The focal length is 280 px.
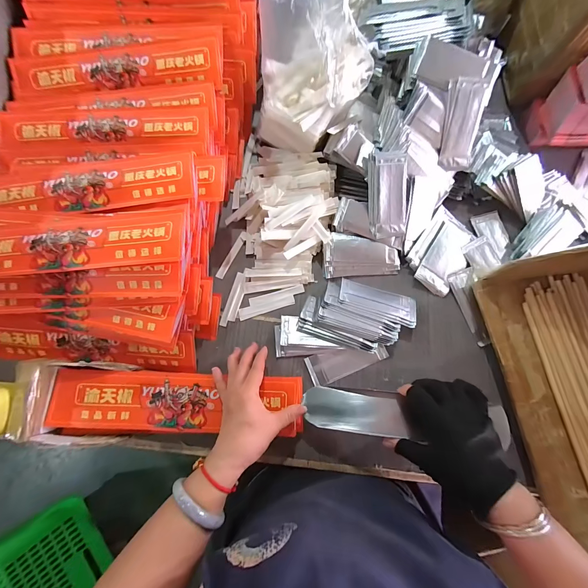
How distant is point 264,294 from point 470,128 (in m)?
0.411

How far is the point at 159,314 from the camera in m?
0.392

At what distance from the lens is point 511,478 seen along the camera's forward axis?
0.290 m

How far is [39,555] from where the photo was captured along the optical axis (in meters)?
0.890

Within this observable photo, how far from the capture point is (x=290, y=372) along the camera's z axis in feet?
1.427

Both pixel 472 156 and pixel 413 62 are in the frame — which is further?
pixel 472 156

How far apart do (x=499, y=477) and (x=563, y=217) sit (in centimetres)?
42.4

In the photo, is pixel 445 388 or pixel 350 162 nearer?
pixel 445 388

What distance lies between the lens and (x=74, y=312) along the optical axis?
1.300ft

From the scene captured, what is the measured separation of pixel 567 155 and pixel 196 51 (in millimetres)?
678

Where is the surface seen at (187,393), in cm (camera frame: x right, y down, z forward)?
(-14.9, 13.9, 39.8)

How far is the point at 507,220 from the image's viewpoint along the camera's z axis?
1.630 feet

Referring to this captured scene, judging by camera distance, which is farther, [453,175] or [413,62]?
[453,175]

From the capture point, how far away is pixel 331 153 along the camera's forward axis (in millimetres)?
465

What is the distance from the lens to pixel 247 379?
369 millimetres

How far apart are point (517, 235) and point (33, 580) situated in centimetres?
162.2

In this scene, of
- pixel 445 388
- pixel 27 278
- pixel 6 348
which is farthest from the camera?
pixel 6 348

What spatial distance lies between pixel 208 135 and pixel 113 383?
390mm

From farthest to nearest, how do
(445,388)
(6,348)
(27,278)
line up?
(6,348) > (27,278) > (445,388)

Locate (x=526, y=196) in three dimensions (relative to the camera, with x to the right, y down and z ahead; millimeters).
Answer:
(396, -166, 484)

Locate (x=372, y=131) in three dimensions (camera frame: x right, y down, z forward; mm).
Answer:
(136, -281, 492)

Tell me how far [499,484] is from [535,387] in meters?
0.200

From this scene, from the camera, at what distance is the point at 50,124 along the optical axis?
443mm
